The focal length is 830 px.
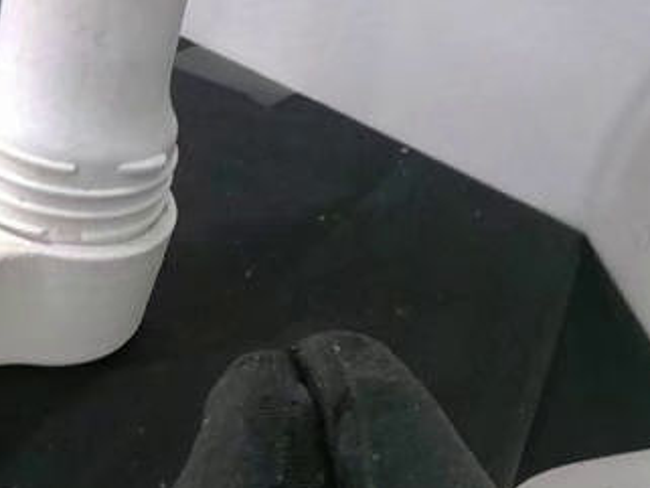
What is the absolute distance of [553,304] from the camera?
0.369 metres

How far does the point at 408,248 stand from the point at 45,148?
0.670ft

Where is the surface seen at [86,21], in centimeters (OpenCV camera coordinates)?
(-5.6, -5.2, 19.2)

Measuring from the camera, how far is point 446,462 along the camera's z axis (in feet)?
0.229

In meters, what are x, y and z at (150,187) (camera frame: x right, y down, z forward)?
(-0.047, -0.015, 0.220)

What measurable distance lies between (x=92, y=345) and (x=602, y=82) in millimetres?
266

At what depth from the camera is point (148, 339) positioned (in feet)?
0.847

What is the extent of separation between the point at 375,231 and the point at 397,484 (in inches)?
12.19

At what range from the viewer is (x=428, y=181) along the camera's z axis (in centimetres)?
42.6

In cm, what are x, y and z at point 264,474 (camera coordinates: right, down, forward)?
(-0.5, 1.9, 6.8)

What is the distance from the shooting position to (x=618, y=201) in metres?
0.407

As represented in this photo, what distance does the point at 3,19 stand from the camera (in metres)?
0.199

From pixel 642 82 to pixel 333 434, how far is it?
0.346 meters

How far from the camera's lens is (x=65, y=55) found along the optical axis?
19.4 centimetres

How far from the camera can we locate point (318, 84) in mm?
464

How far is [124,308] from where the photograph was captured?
23.7 cm

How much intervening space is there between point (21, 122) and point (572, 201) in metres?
0.294
